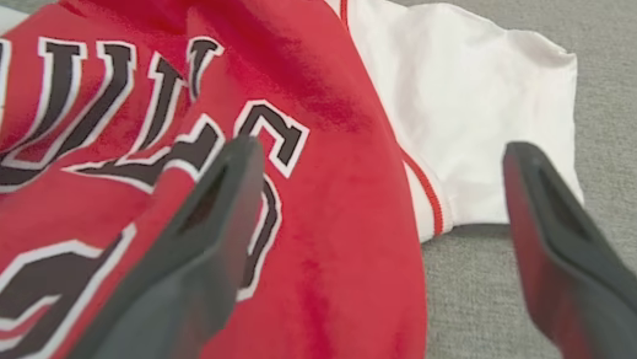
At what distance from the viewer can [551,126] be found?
0.231m

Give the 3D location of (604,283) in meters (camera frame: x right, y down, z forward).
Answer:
(0.037, 0.013, 0.078)

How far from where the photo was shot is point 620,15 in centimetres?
33.1

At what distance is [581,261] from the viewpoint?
0.081m

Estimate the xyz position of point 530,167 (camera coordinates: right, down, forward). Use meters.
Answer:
(0.035, -0.002, 0.100)

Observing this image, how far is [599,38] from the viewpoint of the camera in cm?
30.3

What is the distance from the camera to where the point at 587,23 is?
31.5cm

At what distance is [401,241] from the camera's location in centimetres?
17.0

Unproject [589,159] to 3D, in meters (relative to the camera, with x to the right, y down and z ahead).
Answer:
(0.107, -0.008, 0.232)

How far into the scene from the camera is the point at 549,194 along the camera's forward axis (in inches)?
3.72

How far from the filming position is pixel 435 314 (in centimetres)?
18.0

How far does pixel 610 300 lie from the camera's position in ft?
0.248
